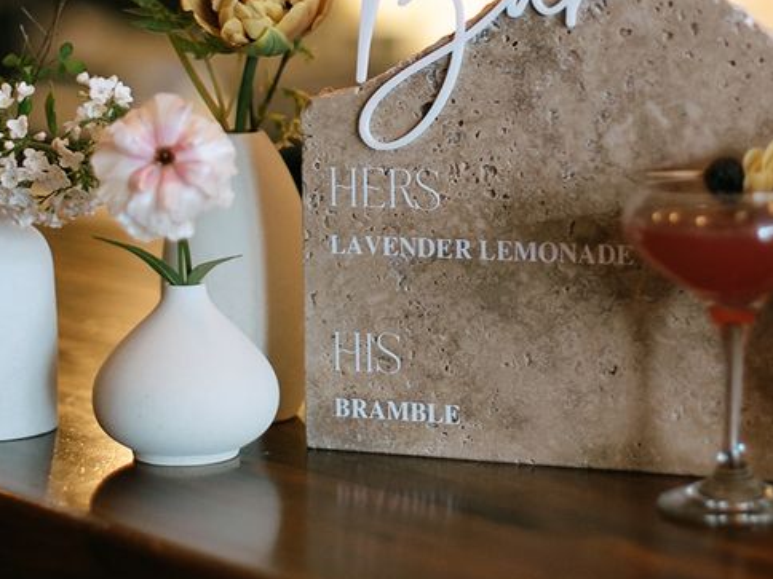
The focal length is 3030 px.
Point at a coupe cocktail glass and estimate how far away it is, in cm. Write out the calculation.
Position in the image: (733, 302)
Edge pixels: (730, 195), (733, 523)
Apparent size = √((733 − 730)² + (523 − 195)²) = 328 px
Real size ≈ 13.2 cm
Depth = focal length × real size ÷ apparent size = 3030 × 13.2 ÷ 328 = 121.9 cm
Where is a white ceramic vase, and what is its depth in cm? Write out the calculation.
Position in the image: (261, 262)
Edge pixels: (243, 136), (281, 417)
Apparent size = √((281 − 243)² + (417 − 136)²) = 284 px
Real size ≈ 13.3 cm
Depth = focal length × real size ÷ apparent size = 3030 × 13.3 ÷ 284 = 141.9 cm
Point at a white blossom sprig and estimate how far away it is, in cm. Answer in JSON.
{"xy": [43, 150], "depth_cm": 136.6}
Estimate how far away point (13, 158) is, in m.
1.360
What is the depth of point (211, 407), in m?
1.317
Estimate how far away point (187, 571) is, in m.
1.198
